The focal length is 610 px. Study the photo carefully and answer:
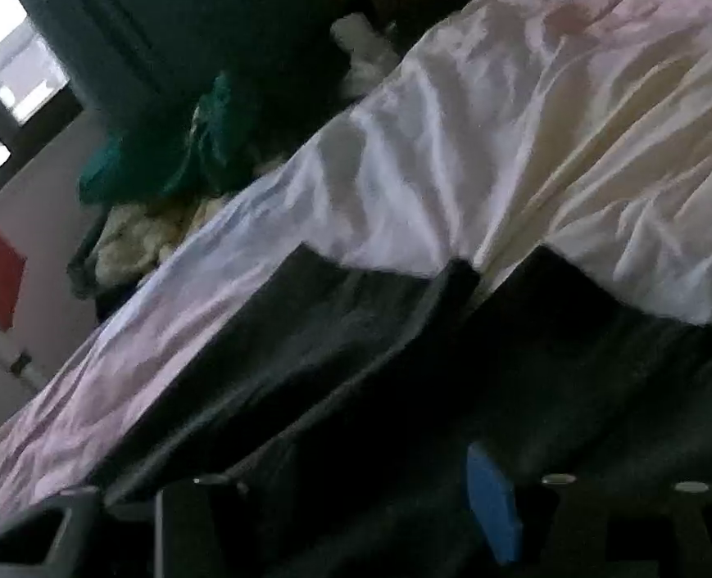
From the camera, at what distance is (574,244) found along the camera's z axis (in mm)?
362

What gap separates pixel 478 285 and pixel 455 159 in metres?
0.168

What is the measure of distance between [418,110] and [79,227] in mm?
1362

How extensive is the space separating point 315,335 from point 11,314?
1229 millimetres

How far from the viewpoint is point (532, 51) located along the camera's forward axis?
0.594m

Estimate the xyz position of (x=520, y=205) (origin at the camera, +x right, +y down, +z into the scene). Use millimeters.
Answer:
(115, -59, 417)

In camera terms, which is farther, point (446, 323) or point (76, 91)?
point (76, 91)

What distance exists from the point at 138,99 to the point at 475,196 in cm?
138.8

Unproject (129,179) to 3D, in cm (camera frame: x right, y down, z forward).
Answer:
(-57.8, -28.3, 147.9)

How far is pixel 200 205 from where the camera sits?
1440 millimetres

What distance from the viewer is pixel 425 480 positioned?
0.951ft

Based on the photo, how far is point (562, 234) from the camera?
376 millimetres

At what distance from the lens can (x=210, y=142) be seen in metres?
1.341

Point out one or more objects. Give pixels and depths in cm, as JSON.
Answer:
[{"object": "garment", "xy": [656, 391], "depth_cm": 25.0}]

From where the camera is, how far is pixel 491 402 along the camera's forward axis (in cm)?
30.7

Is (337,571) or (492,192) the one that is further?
(492,192)

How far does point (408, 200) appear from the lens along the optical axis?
0.510 meters

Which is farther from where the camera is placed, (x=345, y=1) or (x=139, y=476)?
(x=345, y=1)
